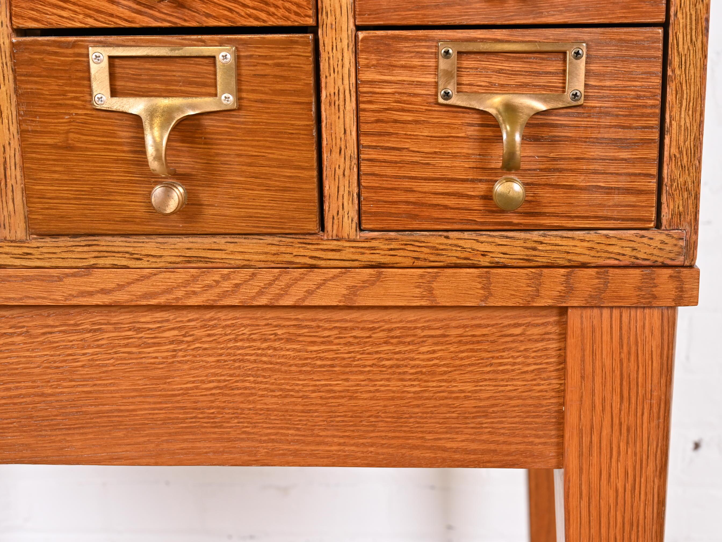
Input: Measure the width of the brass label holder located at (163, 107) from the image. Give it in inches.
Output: 2.7
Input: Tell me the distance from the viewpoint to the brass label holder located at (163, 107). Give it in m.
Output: 0.471
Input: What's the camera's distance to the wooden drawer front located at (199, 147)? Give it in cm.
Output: 48.2
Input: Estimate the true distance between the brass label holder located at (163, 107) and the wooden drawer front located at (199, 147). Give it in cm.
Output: 2.5
